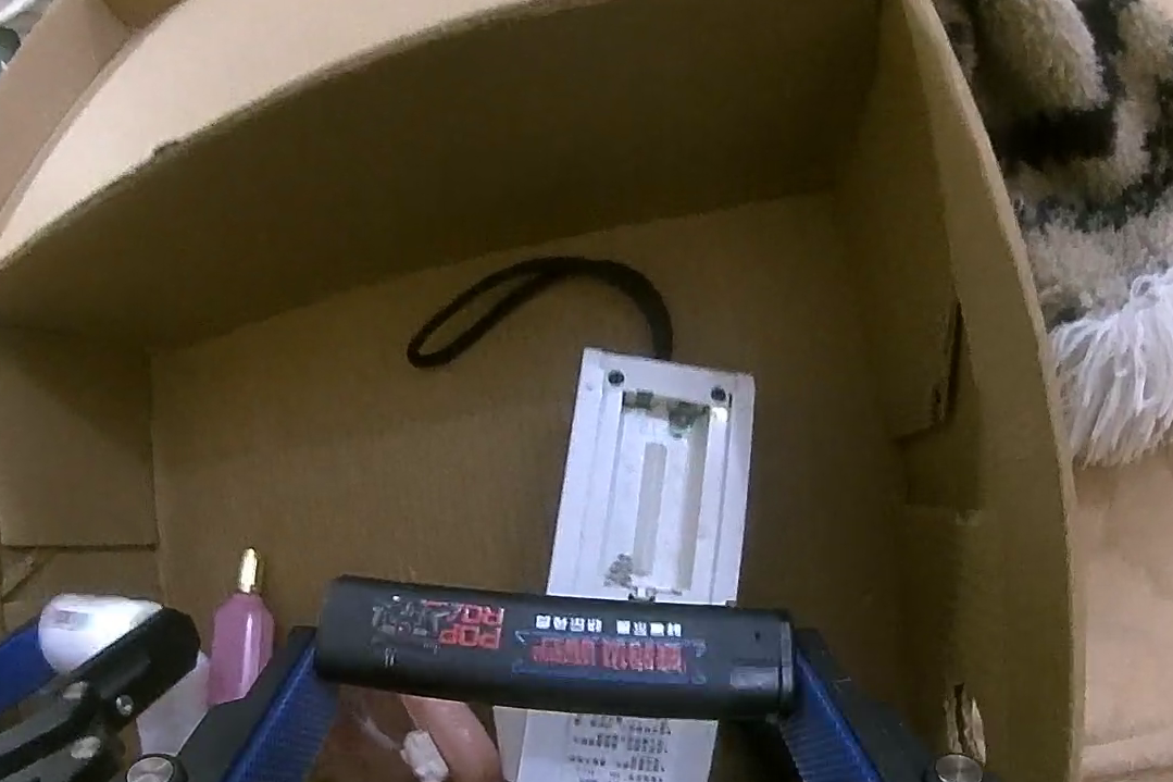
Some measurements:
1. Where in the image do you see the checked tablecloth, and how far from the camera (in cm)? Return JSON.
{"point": null, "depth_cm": null}
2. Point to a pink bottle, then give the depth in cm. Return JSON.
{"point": [241, 634], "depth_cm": 20.3}
